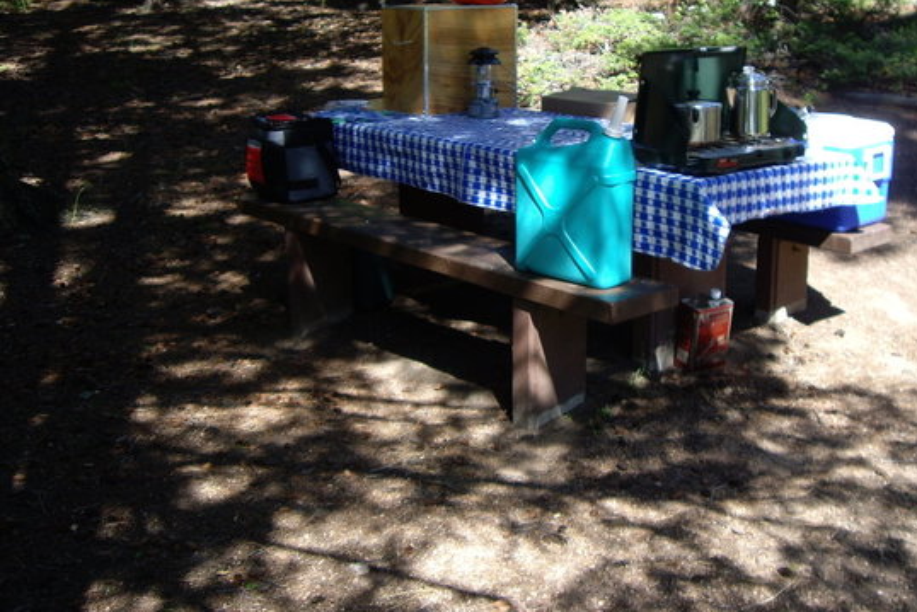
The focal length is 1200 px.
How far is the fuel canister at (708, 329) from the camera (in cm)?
447.2
